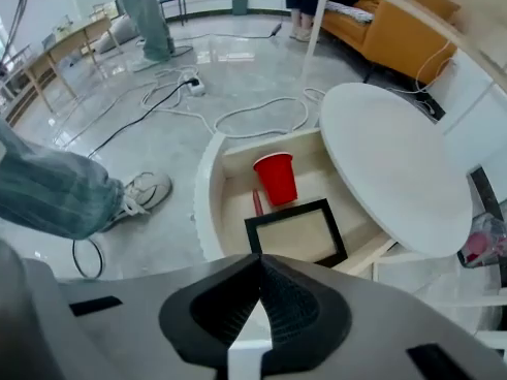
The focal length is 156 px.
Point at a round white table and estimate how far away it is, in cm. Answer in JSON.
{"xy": [392, 167], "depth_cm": 22.4}
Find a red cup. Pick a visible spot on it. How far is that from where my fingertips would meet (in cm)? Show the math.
Where the fingertips would meet: at (250, 252), depth ≈ 10.7 cm
Red cup: at (276, 176), depth ≈ 26.4 cm
Forward = object depth - fingertip depth = 26.4 - 10.7 = 15.7 cm
Right of the fingertips ≈ 3.5 cm
Down from the fingertips ≈ -5.6 cm
Straight-line distance = sqrt(forward^2 + right^2 + down^2) = sqrt(15.7^2 + 3.5^2 + (-5.6)^2) = 17.0 cm
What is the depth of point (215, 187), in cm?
23.4
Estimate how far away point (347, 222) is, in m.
0.273
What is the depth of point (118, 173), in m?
0.403
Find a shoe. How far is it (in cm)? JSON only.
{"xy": [140, 192], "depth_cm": 32.5}
